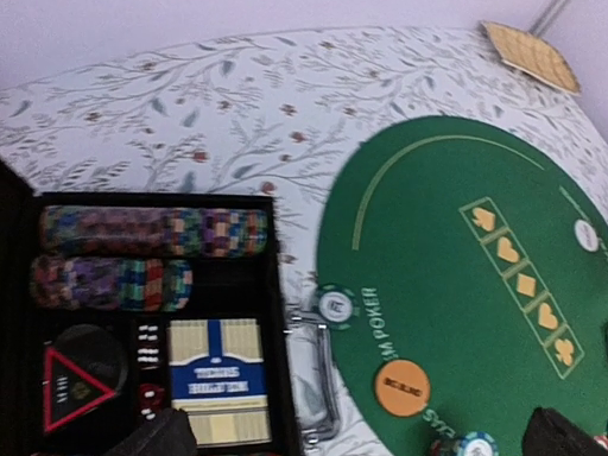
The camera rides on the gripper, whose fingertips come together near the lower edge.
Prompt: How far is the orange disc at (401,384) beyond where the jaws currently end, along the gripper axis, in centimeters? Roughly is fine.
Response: Roughly 17 cm ahead of the tips.

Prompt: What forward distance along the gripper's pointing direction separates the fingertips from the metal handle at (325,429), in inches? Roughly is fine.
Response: Still 5 in.

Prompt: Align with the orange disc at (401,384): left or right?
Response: For the orange disc at (401,384), it's right.

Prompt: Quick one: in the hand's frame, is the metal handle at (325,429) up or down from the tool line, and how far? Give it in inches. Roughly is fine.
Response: Move 7 in down.

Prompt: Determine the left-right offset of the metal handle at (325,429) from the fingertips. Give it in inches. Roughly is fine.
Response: About 1 in to the left, I think.

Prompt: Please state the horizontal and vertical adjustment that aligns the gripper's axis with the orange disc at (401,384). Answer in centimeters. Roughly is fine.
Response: The gripper should go 4 cm to the right and 17 cm down.

